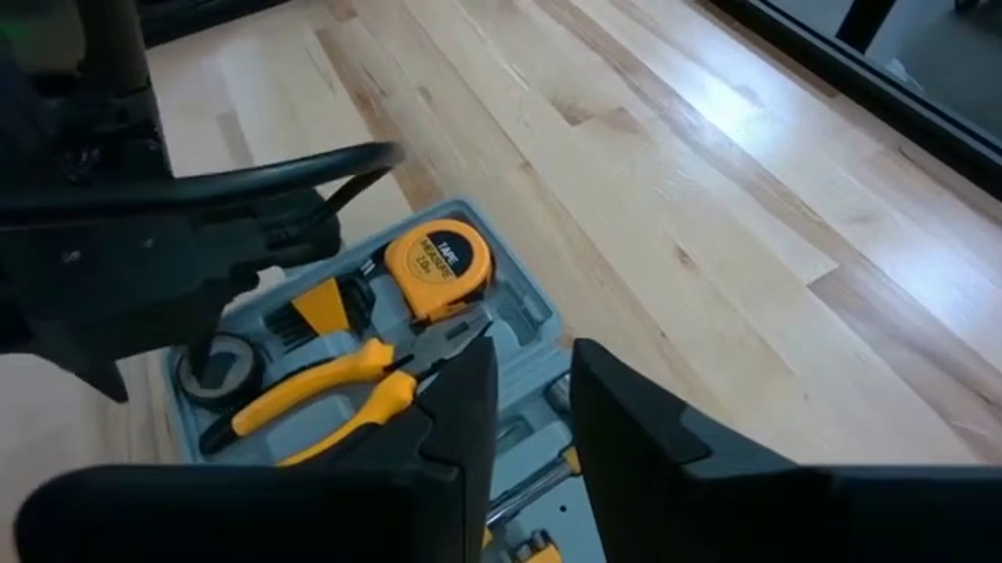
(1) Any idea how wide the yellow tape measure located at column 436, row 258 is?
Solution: approximately 5.6 cm
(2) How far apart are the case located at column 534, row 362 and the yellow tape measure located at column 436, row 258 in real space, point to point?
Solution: approximately 8.6 cm
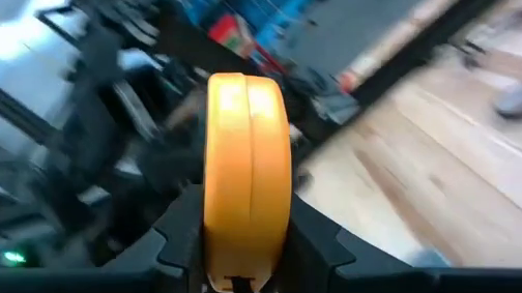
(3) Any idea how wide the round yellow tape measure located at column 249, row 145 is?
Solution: approximately 2.0 cm
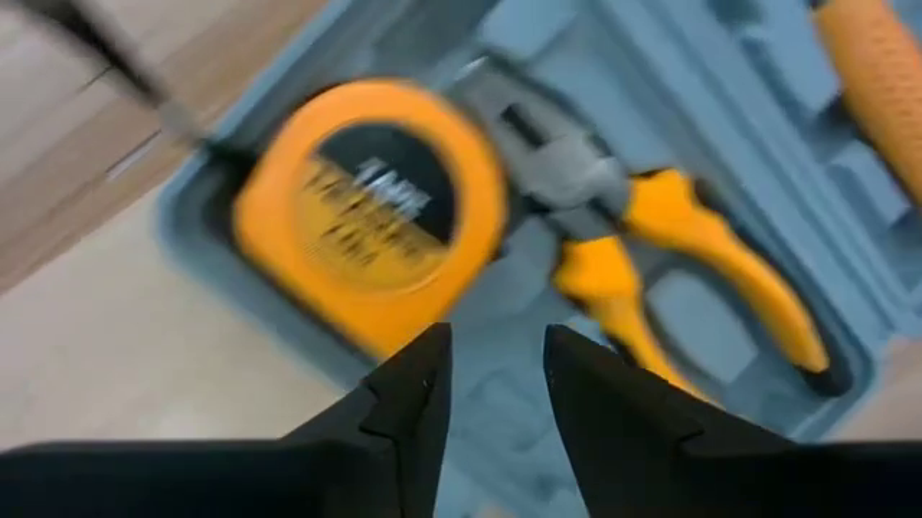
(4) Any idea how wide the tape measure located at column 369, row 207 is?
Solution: approximately 5.7 cm
